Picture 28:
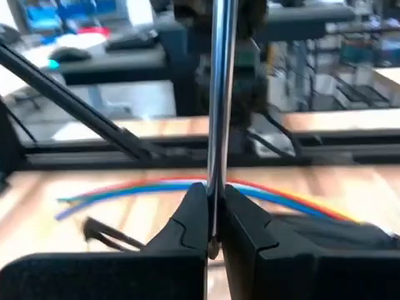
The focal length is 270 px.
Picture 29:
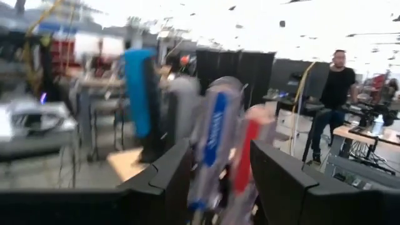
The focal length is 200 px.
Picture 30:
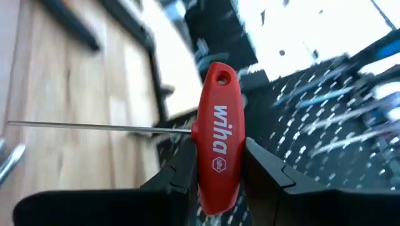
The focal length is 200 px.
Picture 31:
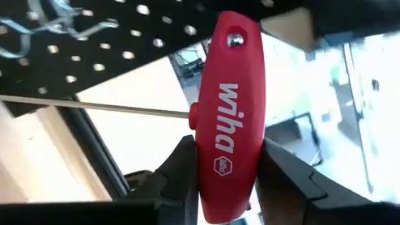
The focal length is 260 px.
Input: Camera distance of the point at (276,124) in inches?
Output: 134.1 inches
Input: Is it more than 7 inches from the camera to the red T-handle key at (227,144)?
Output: Nope
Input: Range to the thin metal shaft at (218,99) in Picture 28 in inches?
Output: 3.2 inches
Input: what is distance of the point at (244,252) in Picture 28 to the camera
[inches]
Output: 2.8 inches
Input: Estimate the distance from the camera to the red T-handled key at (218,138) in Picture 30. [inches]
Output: 3.7 inches
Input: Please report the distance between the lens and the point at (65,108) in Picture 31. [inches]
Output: 12.0 inches
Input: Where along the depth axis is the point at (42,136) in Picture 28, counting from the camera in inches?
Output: 20.1 inches
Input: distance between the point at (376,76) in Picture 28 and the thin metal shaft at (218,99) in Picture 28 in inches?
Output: 36.1 inches
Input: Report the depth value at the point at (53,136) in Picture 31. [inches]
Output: 11.3 inches
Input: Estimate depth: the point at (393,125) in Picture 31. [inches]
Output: 110.4 inches
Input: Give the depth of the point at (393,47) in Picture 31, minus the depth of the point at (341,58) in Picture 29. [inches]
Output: 15.1 inches
